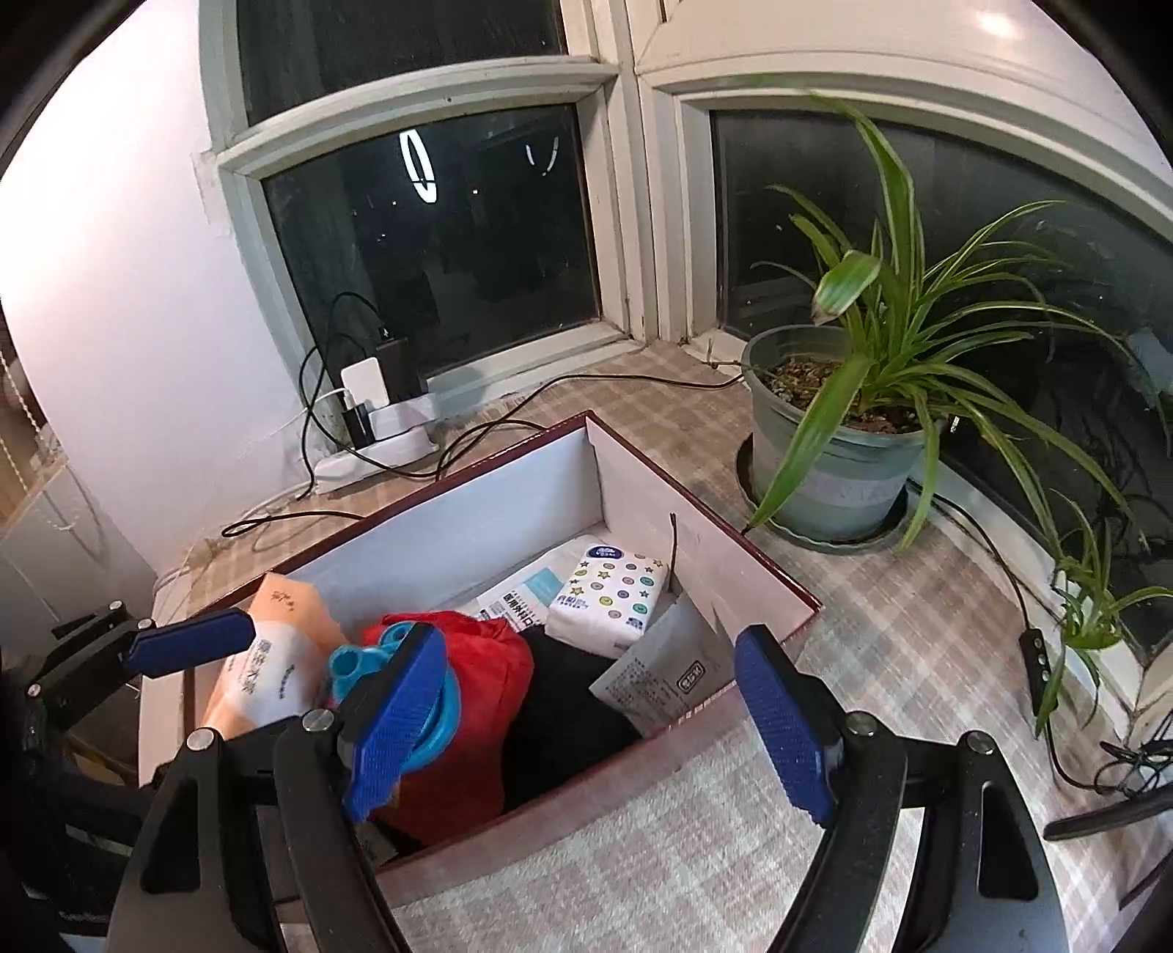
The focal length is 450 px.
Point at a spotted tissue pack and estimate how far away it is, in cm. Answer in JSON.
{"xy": [613, 589], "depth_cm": 24.6}
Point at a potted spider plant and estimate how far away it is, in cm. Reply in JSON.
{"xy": [843, 454], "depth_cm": 23.8}
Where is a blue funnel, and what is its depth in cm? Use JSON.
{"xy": [351, 664], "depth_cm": 14.8}
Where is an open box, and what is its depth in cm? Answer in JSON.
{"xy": [778, 580], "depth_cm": 18.1}
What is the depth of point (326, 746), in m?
0.064
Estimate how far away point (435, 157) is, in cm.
34.6
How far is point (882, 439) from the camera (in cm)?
21.3
